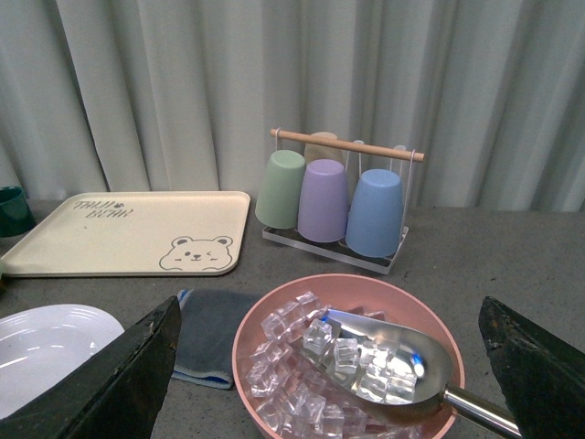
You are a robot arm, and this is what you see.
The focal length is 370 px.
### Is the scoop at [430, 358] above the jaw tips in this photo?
no

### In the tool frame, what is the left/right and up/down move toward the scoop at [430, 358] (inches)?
right by 4.2, down by 7.2

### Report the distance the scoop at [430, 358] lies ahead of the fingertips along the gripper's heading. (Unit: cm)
13.2

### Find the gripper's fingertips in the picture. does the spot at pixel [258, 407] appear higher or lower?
lower

